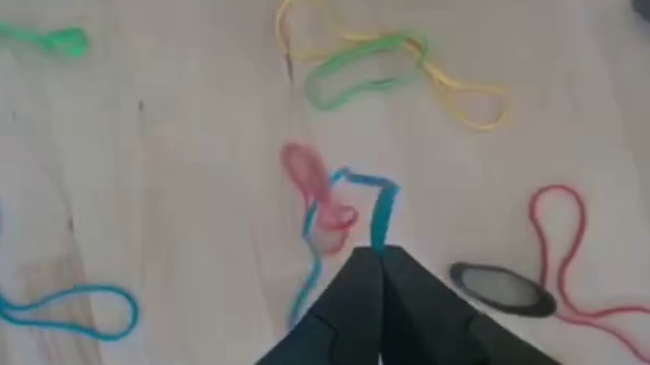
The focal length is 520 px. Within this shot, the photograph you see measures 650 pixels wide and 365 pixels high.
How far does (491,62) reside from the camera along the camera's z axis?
313 mm

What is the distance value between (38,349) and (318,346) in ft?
0.890

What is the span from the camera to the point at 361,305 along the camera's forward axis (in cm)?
7.6

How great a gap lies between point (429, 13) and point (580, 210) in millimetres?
149

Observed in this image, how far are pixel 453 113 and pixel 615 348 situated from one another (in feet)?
0.552

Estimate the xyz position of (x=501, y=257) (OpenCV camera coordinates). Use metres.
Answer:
(0.103, 0.044, 0.301)

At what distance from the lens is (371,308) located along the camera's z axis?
7.6cm

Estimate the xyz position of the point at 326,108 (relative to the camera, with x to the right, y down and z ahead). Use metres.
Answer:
(0.001, -0.043, 0.302)

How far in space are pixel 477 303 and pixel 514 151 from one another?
93mm

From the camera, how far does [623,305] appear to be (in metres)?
0.304

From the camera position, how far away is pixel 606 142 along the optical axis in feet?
1.028

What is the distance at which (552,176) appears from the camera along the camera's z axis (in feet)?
1.012

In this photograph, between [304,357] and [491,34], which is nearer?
[304,357]

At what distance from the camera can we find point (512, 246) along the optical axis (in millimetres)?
302

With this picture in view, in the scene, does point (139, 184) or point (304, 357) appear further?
point (139, 184)

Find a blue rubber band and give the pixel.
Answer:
[382,215]

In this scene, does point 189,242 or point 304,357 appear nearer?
point 304,357

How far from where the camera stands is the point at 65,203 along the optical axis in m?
0.285
